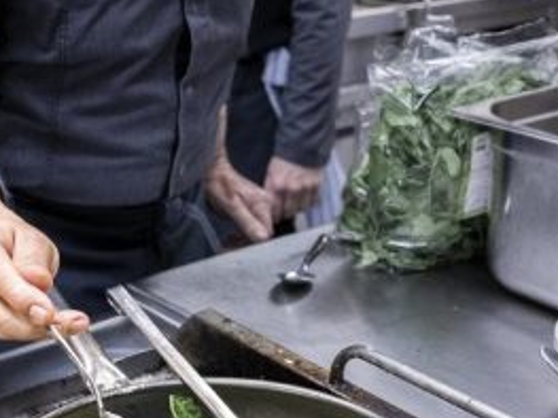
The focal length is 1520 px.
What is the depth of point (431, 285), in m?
1.321
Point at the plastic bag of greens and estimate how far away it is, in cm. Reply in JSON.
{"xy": [440, 149], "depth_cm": 129.6}
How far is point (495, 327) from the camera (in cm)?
124.1
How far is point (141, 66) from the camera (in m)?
1.271
